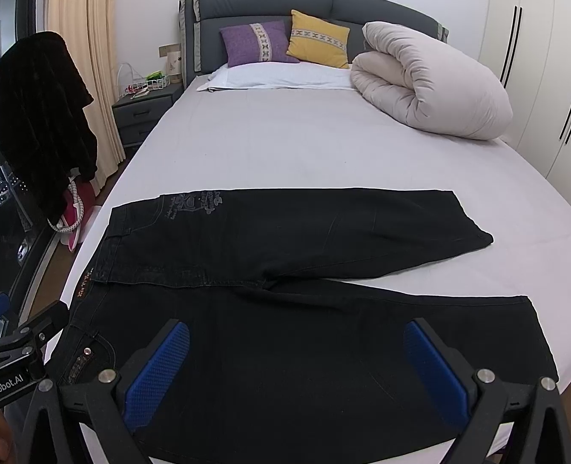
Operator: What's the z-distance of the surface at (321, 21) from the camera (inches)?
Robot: 58.6 inches
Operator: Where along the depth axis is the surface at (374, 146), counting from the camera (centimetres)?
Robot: 76.6 centimetres
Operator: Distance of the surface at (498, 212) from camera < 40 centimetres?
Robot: No
